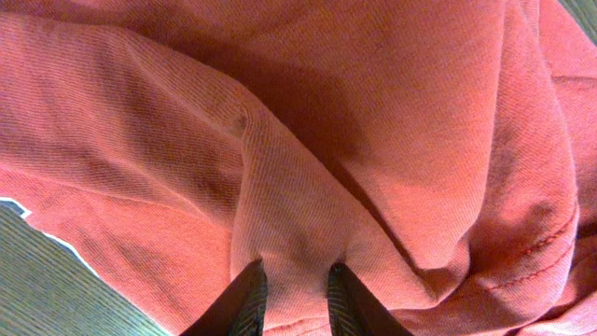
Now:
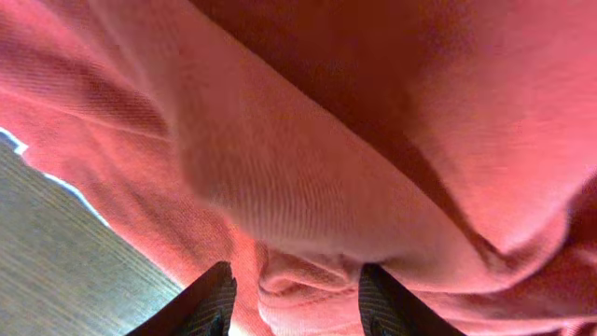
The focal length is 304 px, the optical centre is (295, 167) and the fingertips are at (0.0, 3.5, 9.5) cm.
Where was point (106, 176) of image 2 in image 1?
[97, 234]
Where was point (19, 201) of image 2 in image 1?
[15, 256]
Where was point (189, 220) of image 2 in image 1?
[167, 268]
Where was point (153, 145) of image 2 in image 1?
[138, 207]
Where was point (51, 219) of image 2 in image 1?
[44, 272]
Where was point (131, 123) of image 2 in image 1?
[122, 190]
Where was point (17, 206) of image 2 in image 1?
[12, 261]
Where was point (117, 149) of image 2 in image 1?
[107, 212]
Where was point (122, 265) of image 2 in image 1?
[106, 310]
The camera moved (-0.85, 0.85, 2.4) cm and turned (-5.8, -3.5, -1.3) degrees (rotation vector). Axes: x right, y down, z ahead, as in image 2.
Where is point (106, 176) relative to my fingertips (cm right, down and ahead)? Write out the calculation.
In image 1: (97, 234)
Lens distortion: small
Without the rotation = (97, 234) rotated by (5.8, 3.5, 1.3) degrees = (124, 196)
Shift in y = 196 - 176 = 20 px
Pixels from centre = 196 - 167 = 29 px
Depth = (focal length * move down - pixels from centre * move ahead) / shift = (304 * 0.85 - 29 * 2.4) / 20 = (258.4 - 69.6) / 20 = 188.8 / 20 = 9.4 cm
Right of the camera = (x - centre x) * depth / focal length = (106 - 295) * 9.4 / 304 = -5.8 cm
Down from the camera = (y - centre y) * depth / focal length = (176 - 167) * 9.4 / 304 = 0.3 cm
Offset = (right, down, depth) - fingertips = (-5.8, 0.3, 9.4) - (0.0, 3.5, 9.5) = (-5.8, -3.2, -0.1) cm
Between the fingers? no
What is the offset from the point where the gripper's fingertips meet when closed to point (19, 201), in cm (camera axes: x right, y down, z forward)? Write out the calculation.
In image 1: (15, 256)
Lens distortion: small
Without the rotation = (15, 256) rotated by (5.8, 3.5, 1.3) degrees = (52, 214)
Shift in x = 52 - 19 = 33 px
Pixels from centre = 52 - 295 = -243 px
Depth = (focal length * move right - pixels from centre * move ahead) / shift = (304 * (-0.85) - (-243) * 2.4) / 33 = (-258.4 - (-583.2)) / 33 = 324.8 / 33 = 9.8 cm
Right of the camera: about -9.1 cm
Down from the camera: about 1.1 cm
Offset = (right, down, depth) - fingertips = (-9.1, 1.1, 9.8) - (0.0, 3.5, 9.5) = (-9.1, -2.4, 0.3) cm
Between the fingers? no
